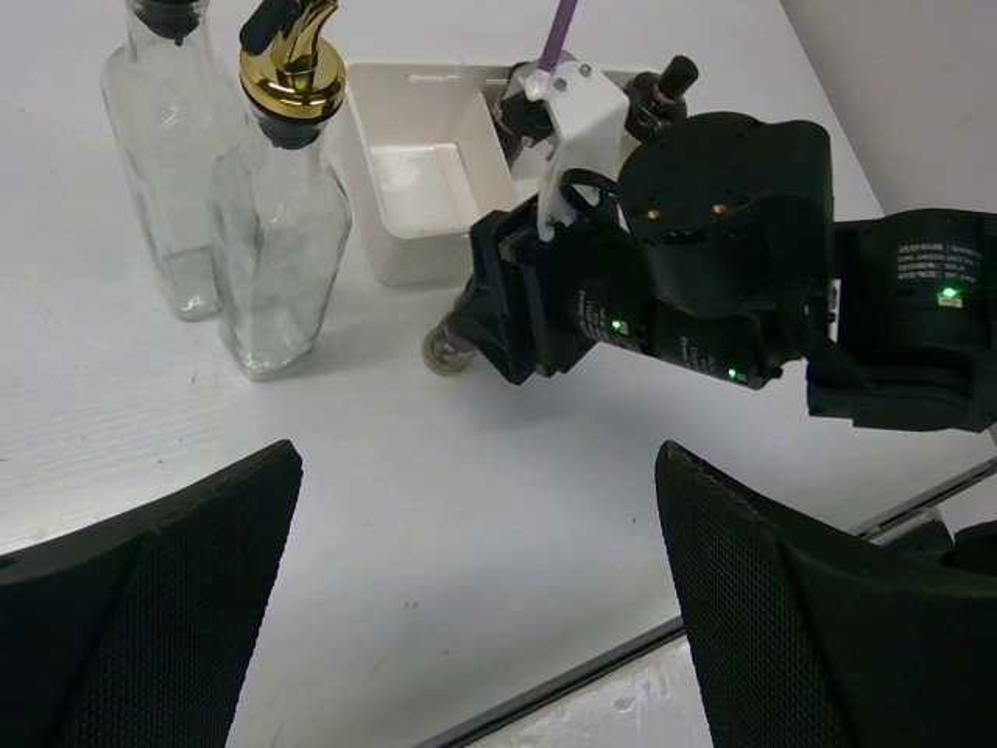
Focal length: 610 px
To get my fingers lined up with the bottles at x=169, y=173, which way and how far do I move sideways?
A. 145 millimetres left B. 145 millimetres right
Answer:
A
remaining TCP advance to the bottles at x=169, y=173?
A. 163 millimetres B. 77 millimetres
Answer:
A
